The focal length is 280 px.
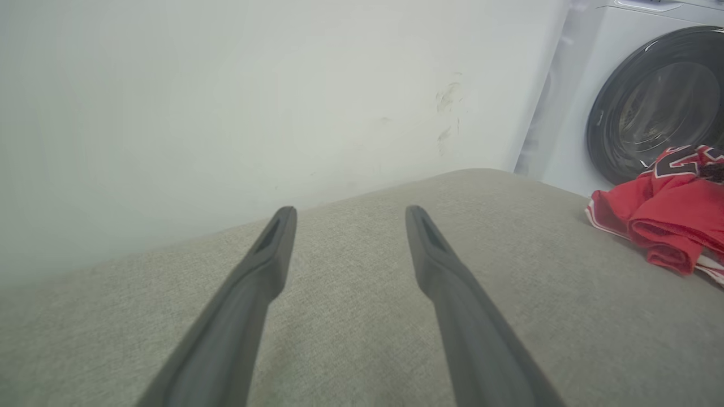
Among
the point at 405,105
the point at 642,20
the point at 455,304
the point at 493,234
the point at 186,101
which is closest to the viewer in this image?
the point at 455,304

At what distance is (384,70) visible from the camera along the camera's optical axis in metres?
0.514

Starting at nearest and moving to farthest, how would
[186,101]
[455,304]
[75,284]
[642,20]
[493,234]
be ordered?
[455,304] < [75,284] < [493,234] < [186,101] < [642,20]

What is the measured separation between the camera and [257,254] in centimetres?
7.7

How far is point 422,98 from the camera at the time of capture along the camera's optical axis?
600 mm

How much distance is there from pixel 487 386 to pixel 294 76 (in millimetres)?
441

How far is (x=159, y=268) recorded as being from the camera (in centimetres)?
22.1

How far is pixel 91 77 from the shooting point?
284mm

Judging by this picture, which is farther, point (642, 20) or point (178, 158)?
point (642, 20)

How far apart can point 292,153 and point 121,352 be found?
352 mm

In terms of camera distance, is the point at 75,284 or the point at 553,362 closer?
the point at 553,362

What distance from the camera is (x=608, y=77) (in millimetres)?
761

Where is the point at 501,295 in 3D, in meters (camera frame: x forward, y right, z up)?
(0.207, 0.107, -0.078)

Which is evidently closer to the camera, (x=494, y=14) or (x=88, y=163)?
(x=88, y=163)

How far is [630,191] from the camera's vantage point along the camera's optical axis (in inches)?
12.50

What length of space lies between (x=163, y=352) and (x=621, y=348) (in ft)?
0.919

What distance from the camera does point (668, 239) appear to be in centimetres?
25.7

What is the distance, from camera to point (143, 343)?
153 millimetres

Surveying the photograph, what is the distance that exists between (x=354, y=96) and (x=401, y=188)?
0.638 ft

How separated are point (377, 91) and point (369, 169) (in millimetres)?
156

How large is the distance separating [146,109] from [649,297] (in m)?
0.538

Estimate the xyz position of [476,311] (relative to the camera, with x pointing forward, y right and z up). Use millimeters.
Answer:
(66, 28, -28)

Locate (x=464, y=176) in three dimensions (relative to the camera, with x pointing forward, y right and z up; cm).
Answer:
(47.9, 18.1, 2.7)
